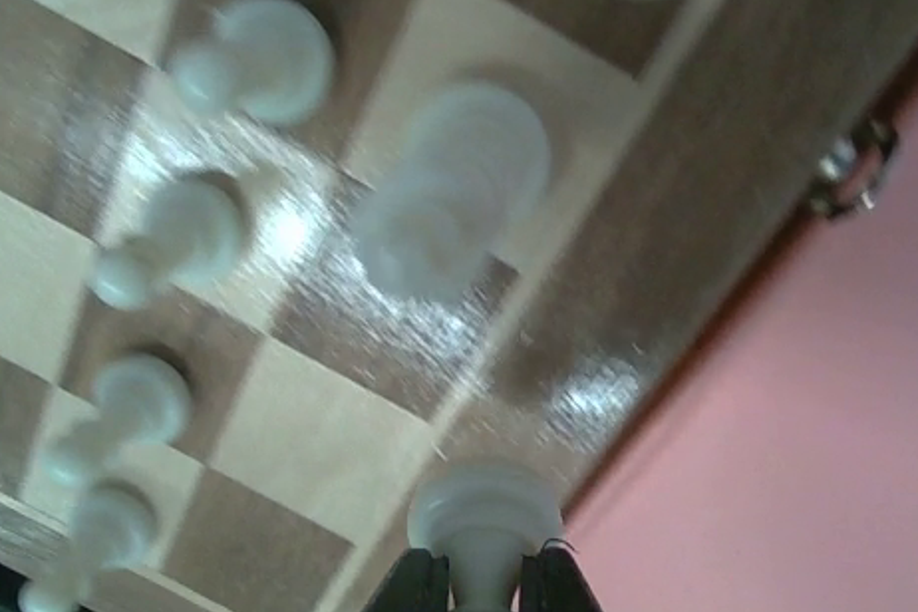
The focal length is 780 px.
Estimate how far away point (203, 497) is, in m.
0.141
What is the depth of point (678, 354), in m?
0.114
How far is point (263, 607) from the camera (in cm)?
15.0
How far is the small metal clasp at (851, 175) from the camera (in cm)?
10.0
